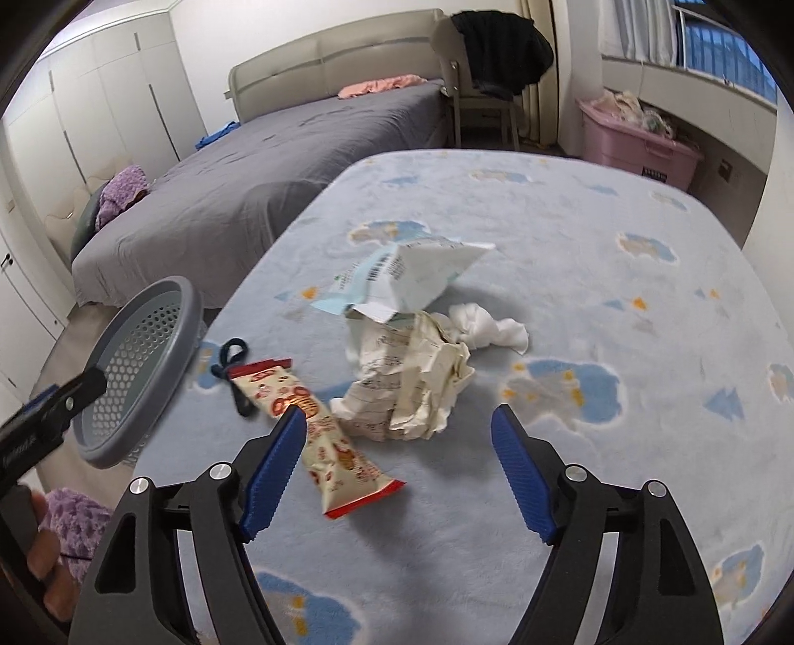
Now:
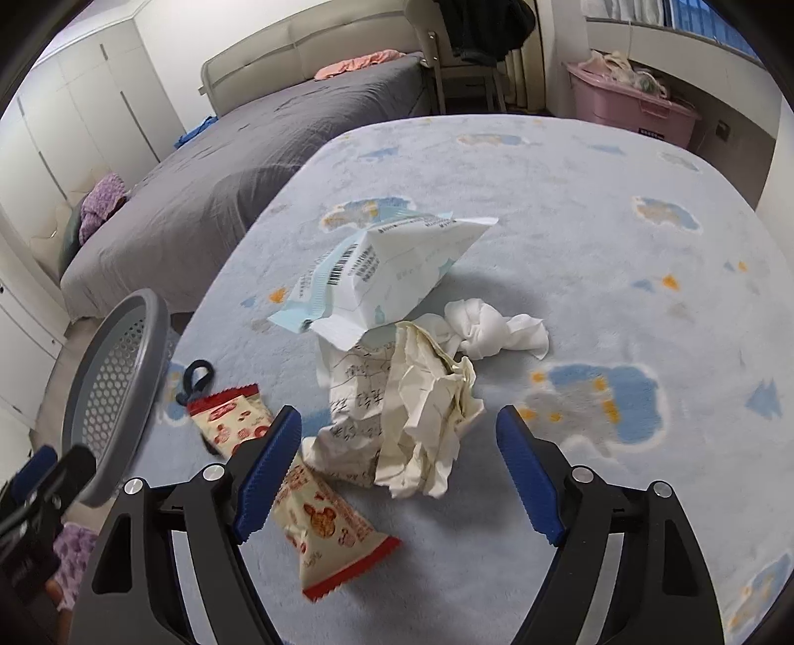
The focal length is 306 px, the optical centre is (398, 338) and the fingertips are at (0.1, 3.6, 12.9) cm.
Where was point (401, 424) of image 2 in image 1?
[413, 378]
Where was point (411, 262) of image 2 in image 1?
[427, 271]
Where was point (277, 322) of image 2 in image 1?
[319, 307]
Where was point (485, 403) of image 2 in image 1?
[475, 373]
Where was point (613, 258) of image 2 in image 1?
[590, 282]
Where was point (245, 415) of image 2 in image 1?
[284, 378]
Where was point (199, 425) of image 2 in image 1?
[239, 386]
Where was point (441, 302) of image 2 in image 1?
[446, 305]
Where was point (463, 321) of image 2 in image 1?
[463, 318]
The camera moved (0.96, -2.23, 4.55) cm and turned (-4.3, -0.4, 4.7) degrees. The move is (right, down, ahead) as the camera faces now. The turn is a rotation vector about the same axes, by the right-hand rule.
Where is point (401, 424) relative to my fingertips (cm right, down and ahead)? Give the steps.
Match in image 1: (413, 378)
Lens distortion: small
Without the rotation = (413, 378) rotated by (4.3, 0.4, -4.7) degrees = (417, 353)
Disparity in y = 353 − 424 = -71 px
Pixels from centre = 353 − 338 = 15 px
Depth = (focal length × move down − pixels from centre × move ahead) ÷ disparity = (306 × (-2.23) − 15 × 4.55) ÷ (-71) = (-682.38 − 68.25) ÷ (-71) = -750.63 ÷ (-71) = 10.6 cm
Right of the camera = (x − centre x) × depth ÷ focal length = (401 − 398) × 10.6 ÷ 306 = 0.1 cm
Down from the camera = (y − centre y) × depth ÷ focal length = (424 − 338) × 10.6 ÷ 306 = 3.0 cm
From the fingertips = (right, down, depth) − fingertips = (0.1, 3.0, 10.6) − (0.1, 3.6, 12.9) = (0.0, -0.6, -2.3) cm
Would the fingertips close on that exact spot? maybe
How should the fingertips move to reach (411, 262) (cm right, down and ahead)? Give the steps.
Match in image 1: (427, 271)
Lens distortion: small
Without the rotation = (427, 271) rotated by (4.3, 0.4, -4.7) degrees = (423, 244)
Disparity in y = 244 − 262 = -18 px
Pixels from centre = 244 − 338 = -94 px
Depth = (focal length × move down − pixels from centre × move ahead) ÷ disparity = (306 × (-2.23) − (-94) × 4.55) ÷ (-18) = (-682.38 − (-427.7)) ÷ (-18) = -254.68 ÷ (-18) = 14.1 cm
Right of the camera = (x − centre x) × depth ÷ focal length = (411 − 398) × 14.1 ÷ 306 = 0.6 cm
Down from the camera = (y − centre y) × depth ÷ focal length = (262 − 338) × 14.1 ÷ 306 = -3.5 cm
From the fingertips = (right, down, depth) − fingertips = (0.6, -3.5, 14.1) − (0.1, 3.6, 12.9) = (0.5, -7.1, 1.2) cm
Would the fingertips close on that exact spot? no
